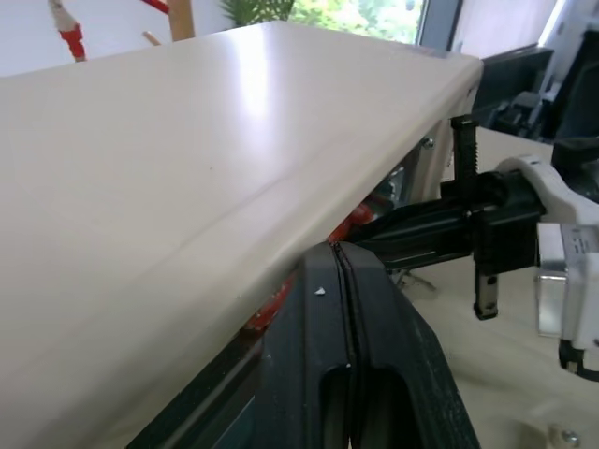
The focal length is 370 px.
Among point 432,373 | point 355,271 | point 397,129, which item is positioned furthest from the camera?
point 397,129

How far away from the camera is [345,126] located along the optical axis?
0.14 meters

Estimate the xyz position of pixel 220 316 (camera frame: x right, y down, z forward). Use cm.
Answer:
(-1.7, 2.0, 7.9)

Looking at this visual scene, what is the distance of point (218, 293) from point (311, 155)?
0.201 feet

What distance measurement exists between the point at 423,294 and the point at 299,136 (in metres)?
0.22

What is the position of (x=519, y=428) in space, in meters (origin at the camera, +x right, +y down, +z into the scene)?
(0.137, 0.127, 0.228)

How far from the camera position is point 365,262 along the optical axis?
0.09m

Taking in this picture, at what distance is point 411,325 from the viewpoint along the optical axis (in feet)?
0.22

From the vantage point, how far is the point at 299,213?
0.10 m

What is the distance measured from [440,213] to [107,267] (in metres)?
0.16

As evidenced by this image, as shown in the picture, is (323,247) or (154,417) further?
(323,247)

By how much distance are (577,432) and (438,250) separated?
6.06 inches

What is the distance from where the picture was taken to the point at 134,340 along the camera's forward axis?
71 millimetres

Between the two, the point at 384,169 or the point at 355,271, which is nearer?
the point at 355,271

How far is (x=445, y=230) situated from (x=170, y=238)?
0.15 meters

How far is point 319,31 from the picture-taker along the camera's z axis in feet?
0.89

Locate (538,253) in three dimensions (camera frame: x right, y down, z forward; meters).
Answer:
(0.100, 0.012, 0.155)

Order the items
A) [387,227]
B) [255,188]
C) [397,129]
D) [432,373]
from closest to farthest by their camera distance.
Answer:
[432,373] < [255,188] < [397,129] < [387,227]

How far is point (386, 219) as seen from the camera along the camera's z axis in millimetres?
203

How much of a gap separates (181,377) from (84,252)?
3.9 centimetres

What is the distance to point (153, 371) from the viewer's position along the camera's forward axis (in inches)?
2.78

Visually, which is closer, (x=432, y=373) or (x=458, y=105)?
(x=432, y=373)

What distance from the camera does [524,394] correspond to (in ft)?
0.81
